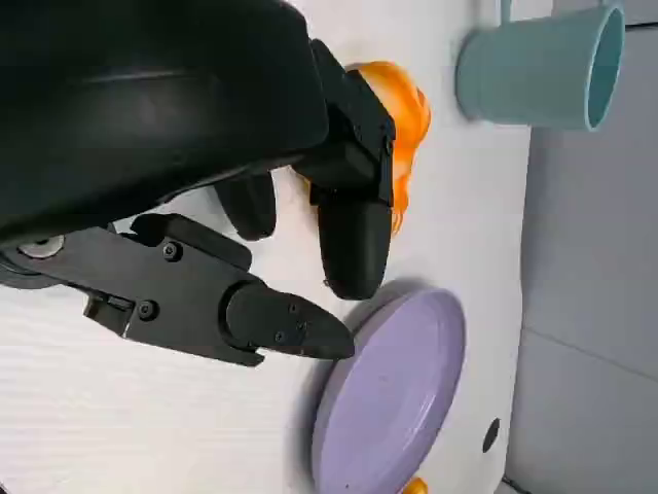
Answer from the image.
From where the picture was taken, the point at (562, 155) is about 42.9 centimetres away.
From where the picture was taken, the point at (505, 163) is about 40.3 centimetres away.
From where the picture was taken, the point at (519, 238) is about 48.1 centimetres away.
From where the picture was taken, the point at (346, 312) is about 27.8 centimetres away.
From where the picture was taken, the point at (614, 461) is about 51.9 centimetres away.
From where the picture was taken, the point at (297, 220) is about 22.7 centimetres away.
